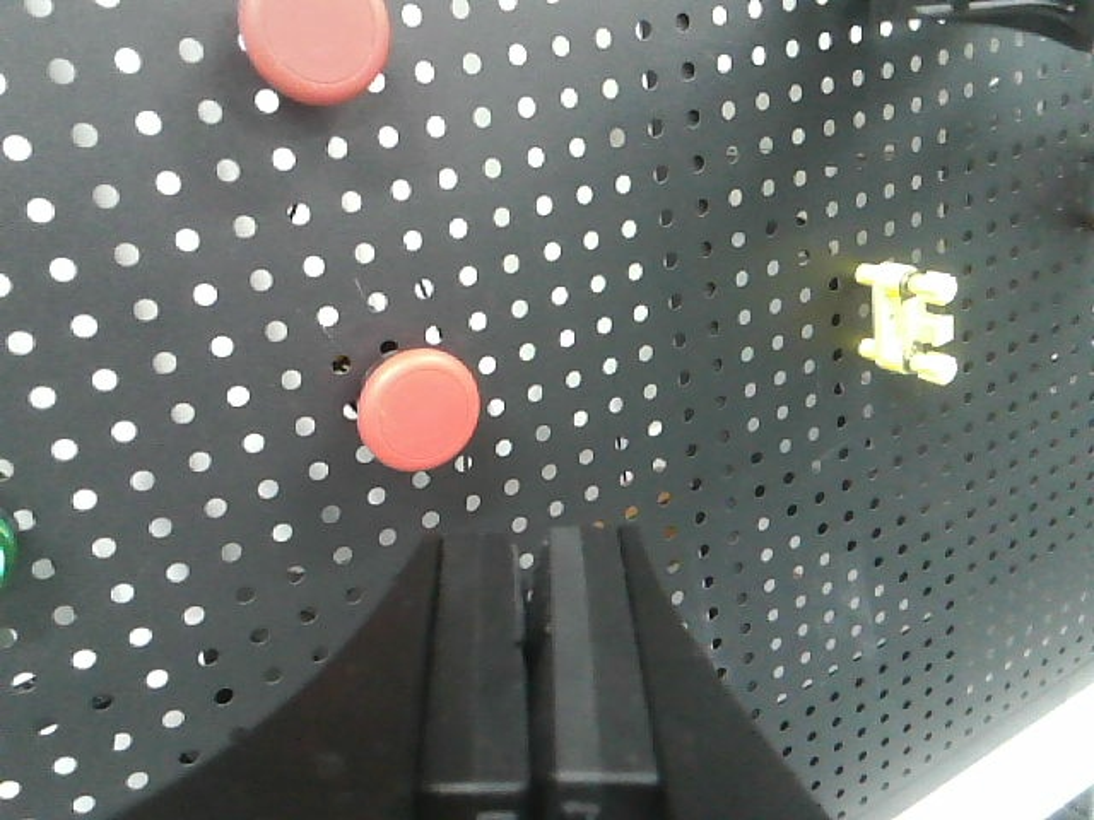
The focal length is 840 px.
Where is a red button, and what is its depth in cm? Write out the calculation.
Position in the image: (419, 410)
Endpoints: (419, 347), (419, 470)
Size in pixels = 470 − 347 = 123 px
True size ≈ 3.8 cm
Distance from the camera = focal length × true size ÷ size in pixels = 840 × 3.8 ÷ 123 = 26.0 cm
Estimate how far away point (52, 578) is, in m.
0.238
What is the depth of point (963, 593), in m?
0.448
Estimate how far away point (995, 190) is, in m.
0.380
